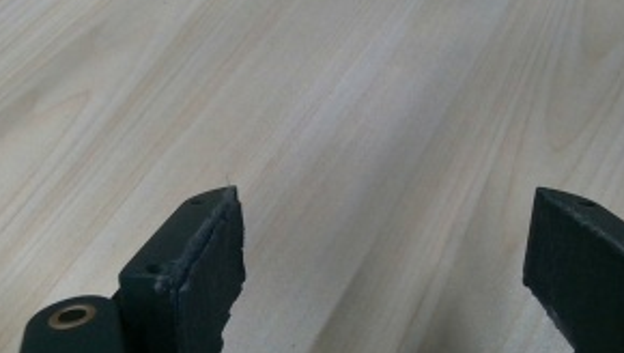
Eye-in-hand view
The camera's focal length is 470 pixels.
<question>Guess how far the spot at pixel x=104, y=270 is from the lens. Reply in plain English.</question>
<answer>The distance between the lens and the spot at pixel x=104, y=270 is 15.5 cm.</answer>
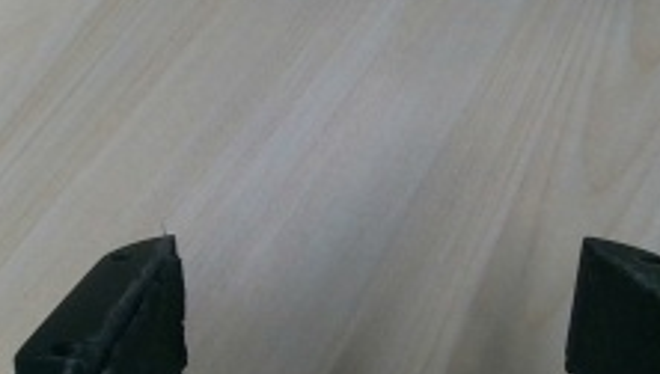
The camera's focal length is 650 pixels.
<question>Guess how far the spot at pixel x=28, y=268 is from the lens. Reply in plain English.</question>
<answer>The distance between the lens and the spot at pixel x=28, y=268 is 15.8 cm.</answer>
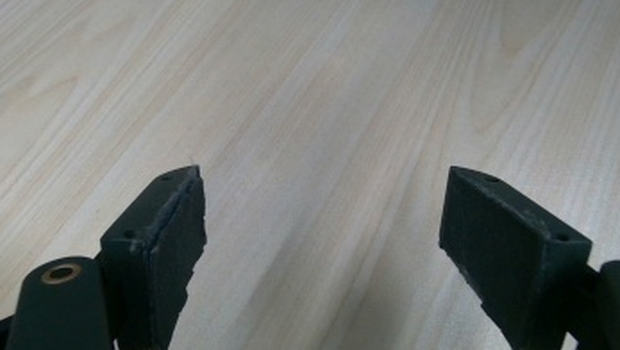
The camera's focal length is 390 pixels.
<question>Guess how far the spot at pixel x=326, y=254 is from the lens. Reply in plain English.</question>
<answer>The distance between the lens and the spot at pixel x=326, y=254 is 13.5 cm.</answer>
